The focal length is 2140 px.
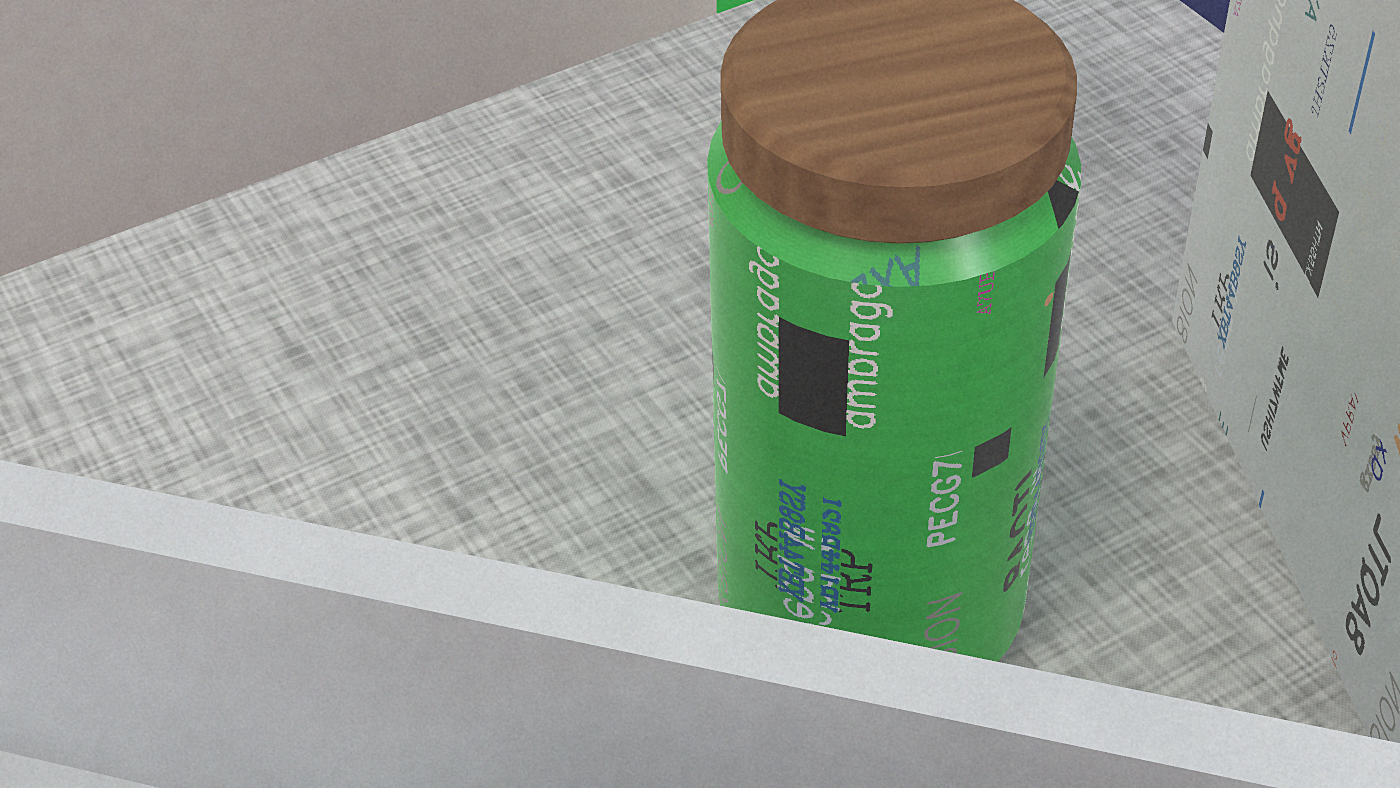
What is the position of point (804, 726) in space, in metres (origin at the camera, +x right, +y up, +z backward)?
(0.016, -0.052, -0.337)

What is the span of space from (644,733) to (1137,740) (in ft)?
0.26

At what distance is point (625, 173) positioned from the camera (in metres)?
0.54

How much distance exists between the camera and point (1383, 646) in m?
0.40

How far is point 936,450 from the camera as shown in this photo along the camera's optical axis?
1.190 ft

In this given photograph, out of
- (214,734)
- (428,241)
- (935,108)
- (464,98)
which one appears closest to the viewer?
(935,108)

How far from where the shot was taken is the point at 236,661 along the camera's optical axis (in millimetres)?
368

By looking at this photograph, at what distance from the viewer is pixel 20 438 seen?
1.566 feet

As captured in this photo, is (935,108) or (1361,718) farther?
(1361,718)

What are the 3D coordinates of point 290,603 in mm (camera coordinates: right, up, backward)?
(-67, -34, -352)

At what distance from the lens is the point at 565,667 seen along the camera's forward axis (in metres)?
0.34

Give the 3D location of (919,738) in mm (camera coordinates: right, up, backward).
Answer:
(34, -53, -331)

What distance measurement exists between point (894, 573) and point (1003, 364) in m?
0.05

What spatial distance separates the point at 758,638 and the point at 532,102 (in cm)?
25.7

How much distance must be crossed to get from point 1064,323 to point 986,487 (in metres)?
0.13

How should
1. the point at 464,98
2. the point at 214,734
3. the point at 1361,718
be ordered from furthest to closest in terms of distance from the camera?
the point at 464,98, the point at 1361,718, the point at 214,734

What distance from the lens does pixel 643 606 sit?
1.123 ft

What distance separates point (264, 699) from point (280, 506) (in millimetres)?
93

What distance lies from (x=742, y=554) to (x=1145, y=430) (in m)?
0.12

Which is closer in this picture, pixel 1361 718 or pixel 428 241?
pixel 1361 718

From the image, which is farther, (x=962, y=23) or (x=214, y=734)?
(x=214, y=734)

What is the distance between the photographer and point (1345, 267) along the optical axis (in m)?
0.39

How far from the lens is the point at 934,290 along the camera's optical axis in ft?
1.10
